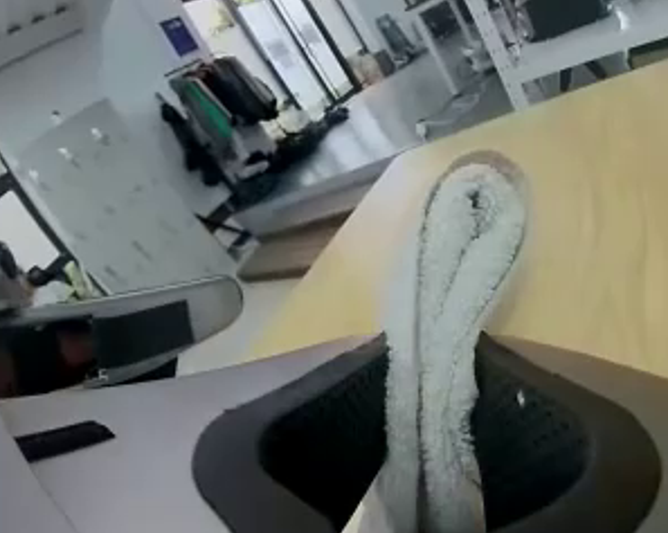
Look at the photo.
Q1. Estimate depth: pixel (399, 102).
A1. 10.7 feet

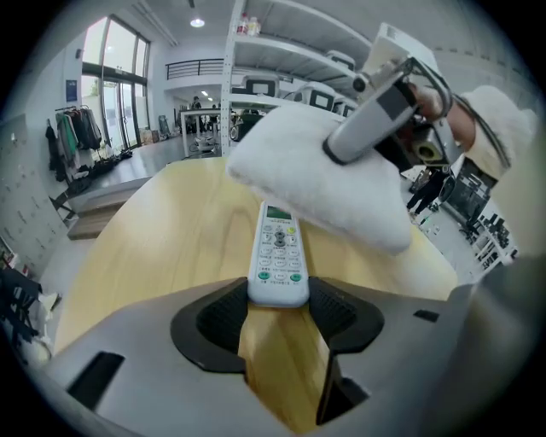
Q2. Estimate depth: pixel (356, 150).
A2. 0.3 feet

